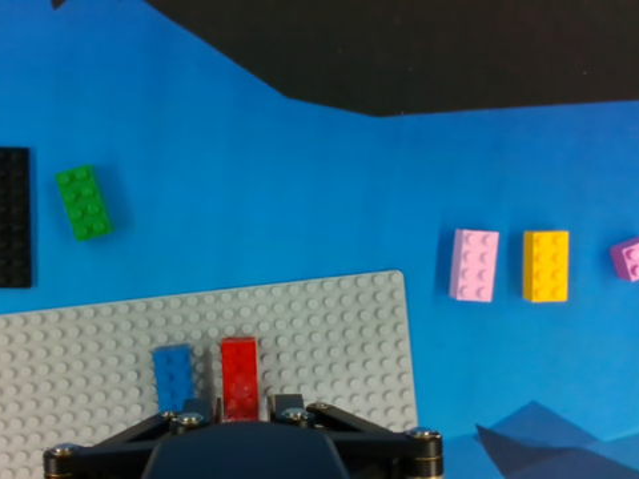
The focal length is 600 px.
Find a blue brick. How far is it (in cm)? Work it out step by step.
Pixel: (173, 377)
Edge pixels: (156, 380), (191, 376)
Size in the image = sqrt((191 - 156)^2 + (380 - 376)^2) = 35 px
Real size ≈ 1.5 cm
Distance from the camera = focal length * real size / size in the image = 600 * 1.5 / 35 = 25.7 cm
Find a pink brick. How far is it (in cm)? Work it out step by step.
Pixel: (475, 244)
Edge pixels: (470, 299), (477, 231)
Size in the image = sqrt((477 - 470)^2 + (299 - 231)^2) = 68 px
Real size ≈ 3.2 cm
Distance from the camera = focal length * real size / size in the image = 600 * 3.2 / 68 = 28.2 cm
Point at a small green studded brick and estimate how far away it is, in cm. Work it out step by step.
Pixel: (76, 180)
Edge pixels: (73, 169), (94, 235)
Size in the image = sqrt((94 - 73)^2 + (235 - 169)^2) = 69 px
Real size ≈ 3.1 cm
Distance from the camera = focal length * real size / size in the image = 600 * 3.1 / 69 = 27.0 cm
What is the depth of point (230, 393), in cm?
26.7
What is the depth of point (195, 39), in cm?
27.3
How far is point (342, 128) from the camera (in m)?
0.278
